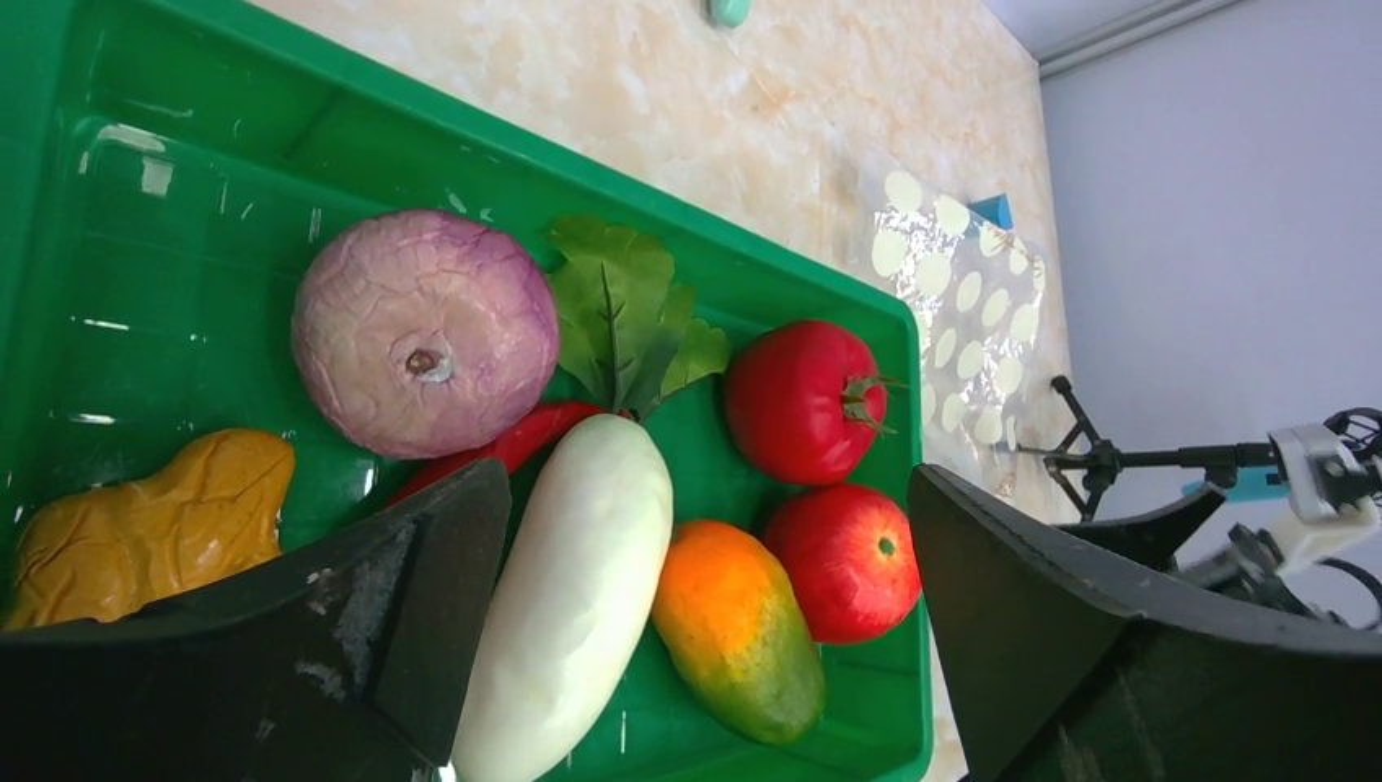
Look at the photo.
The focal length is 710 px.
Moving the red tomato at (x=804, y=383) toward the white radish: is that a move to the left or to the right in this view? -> Left.
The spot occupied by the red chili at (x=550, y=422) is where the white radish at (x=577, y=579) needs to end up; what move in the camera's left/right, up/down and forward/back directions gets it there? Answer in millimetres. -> Left by 16 mm, up by 49 mm, forward by 33 mm.
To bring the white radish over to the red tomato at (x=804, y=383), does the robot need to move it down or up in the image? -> Up.
